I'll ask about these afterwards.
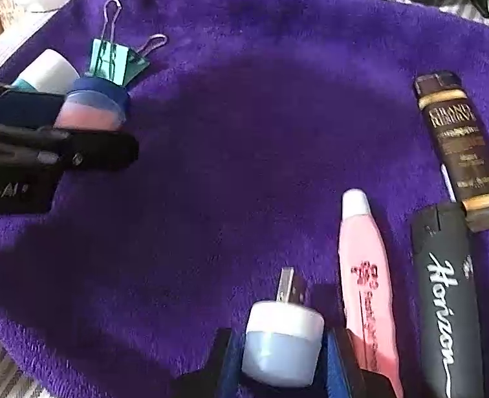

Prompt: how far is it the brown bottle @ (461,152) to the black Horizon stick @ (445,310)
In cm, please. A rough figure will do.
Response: roughly 7 cm

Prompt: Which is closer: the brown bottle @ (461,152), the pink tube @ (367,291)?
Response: the pink tube

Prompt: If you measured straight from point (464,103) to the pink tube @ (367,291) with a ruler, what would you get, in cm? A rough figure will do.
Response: roughly 10 cm

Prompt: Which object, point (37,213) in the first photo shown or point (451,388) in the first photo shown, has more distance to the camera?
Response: point (37,213) in the first photo shown

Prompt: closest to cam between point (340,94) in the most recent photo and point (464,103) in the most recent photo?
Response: point (464,103) in the most recent photo

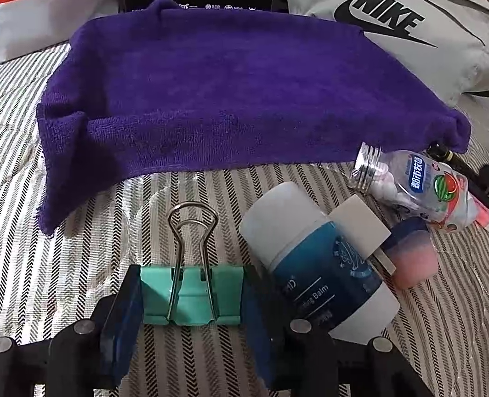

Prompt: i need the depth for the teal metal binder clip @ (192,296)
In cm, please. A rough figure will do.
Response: roughly 11 cm

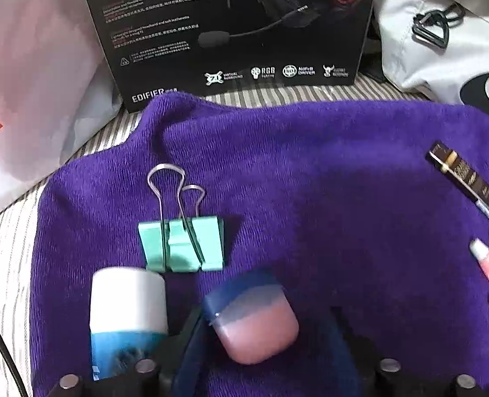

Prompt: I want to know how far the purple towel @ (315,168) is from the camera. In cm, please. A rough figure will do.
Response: roughly 17 cm

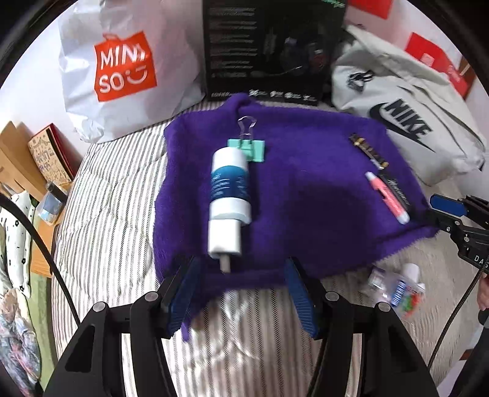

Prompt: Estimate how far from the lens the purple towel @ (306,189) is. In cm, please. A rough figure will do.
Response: roughly 21 cm

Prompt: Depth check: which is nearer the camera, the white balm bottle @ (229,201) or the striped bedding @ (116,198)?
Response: the white balm bottle

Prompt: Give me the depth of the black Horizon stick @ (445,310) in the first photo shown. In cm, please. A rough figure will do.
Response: roughly 11 cm

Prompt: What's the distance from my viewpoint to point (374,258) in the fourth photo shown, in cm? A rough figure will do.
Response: roughly 17 cm

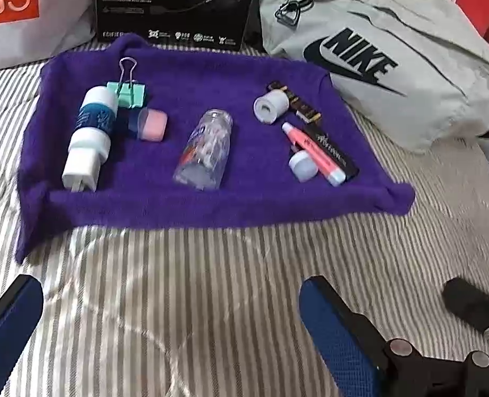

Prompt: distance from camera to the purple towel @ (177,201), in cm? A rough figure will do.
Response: roughly 24 cm

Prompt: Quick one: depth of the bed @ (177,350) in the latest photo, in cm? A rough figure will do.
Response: roughly 21 cm

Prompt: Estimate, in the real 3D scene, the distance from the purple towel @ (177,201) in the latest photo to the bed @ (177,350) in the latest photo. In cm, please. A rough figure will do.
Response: roughly 11 cm

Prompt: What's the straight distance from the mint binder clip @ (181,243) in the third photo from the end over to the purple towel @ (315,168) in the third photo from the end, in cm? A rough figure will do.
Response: roughly 9 cm

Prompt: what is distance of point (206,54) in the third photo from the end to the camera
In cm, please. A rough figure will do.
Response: roughly 19 cm

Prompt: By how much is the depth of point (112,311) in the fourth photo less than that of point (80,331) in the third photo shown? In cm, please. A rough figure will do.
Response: 5 cm

